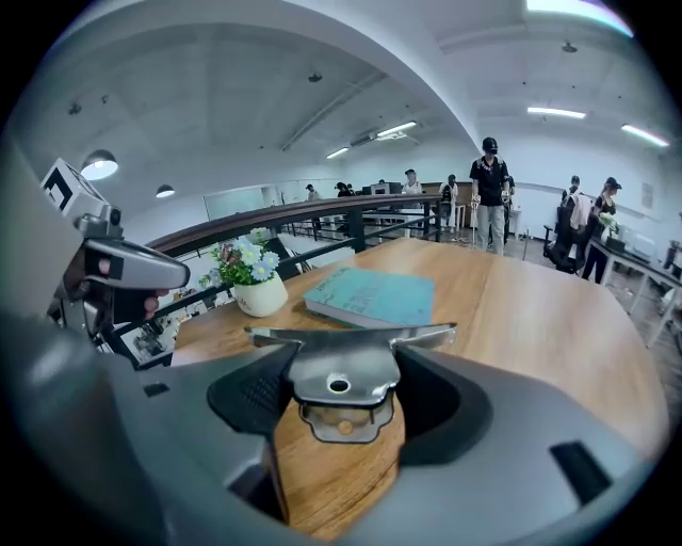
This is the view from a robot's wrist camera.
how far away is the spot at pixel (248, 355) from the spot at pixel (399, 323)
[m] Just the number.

0.22

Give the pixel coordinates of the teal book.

(373, 296)

